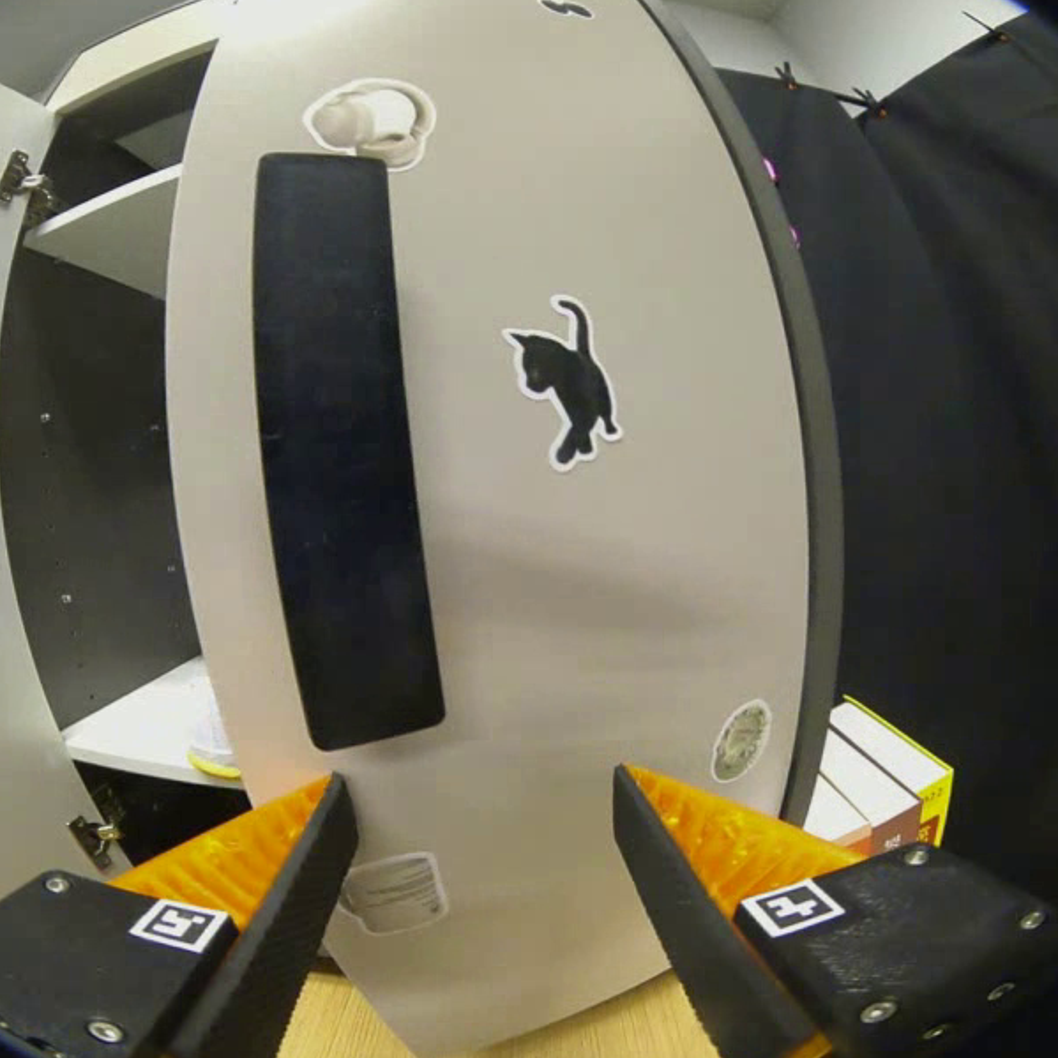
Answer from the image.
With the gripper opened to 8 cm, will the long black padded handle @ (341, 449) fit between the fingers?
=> Yes
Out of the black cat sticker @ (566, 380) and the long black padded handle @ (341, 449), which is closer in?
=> The long black padded handle
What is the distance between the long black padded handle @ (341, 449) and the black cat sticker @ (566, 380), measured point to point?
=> 7.1 cm
